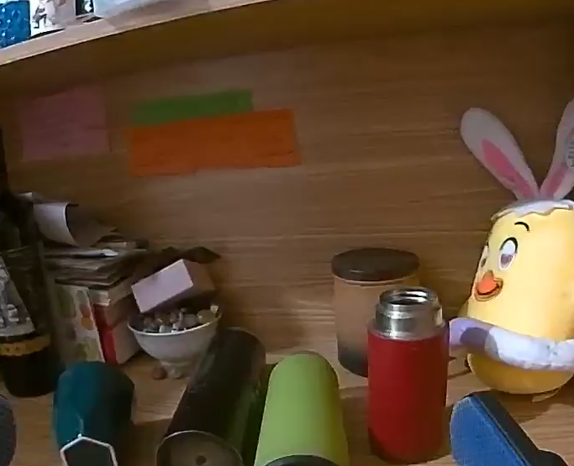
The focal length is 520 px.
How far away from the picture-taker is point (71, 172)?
644 millimetres

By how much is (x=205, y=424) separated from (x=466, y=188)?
0.369 meters

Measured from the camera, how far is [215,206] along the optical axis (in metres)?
0.608

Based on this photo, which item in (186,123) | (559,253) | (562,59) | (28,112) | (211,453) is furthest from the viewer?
(28,112)

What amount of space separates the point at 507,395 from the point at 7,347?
1.669 ft

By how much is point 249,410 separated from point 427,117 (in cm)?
34.9

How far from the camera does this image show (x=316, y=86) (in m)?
0.552

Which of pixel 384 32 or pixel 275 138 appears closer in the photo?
pixel 384 32

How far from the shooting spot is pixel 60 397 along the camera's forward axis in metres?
0.383

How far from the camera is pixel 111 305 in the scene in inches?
21.66

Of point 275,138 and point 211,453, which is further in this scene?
point 275,138

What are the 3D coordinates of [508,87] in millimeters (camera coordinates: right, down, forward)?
(240, -155, 503)

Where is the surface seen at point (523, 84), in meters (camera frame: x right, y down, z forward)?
(0.256, -0.159, 0.498)

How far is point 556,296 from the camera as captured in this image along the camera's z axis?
0.383 meters

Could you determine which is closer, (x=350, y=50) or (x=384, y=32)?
(x=384, y=32)

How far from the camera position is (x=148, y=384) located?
52.9 centimetres

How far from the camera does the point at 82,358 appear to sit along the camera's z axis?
1.845 ft

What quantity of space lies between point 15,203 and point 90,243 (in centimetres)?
11.8

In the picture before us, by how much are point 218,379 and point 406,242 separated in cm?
26.8

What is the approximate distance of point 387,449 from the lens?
1.206 ft

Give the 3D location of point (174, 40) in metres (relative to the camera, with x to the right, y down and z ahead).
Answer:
(-0.097, -0.172, 0.430)

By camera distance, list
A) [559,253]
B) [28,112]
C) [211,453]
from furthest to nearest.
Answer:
1. [28,112]
2. [559,253]
3. [211,453]

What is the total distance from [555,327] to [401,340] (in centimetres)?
14.6
